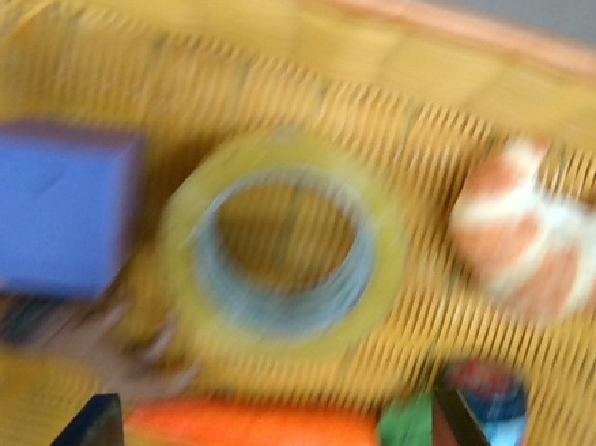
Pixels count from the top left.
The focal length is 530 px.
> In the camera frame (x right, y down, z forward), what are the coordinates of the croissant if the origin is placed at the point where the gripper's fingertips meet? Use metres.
(0.120, -0.037, 0.079)
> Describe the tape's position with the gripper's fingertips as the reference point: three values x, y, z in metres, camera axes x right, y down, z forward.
(-0.030, -0.011, 0.083)
